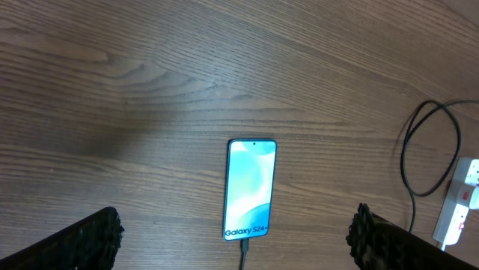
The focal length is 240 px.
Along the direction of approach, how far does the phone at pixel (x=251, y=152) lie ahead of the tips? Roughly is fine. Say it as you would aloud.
Twenty-four centimetres.
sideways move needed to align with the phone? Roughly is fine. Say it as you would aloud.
Right two centimetres.
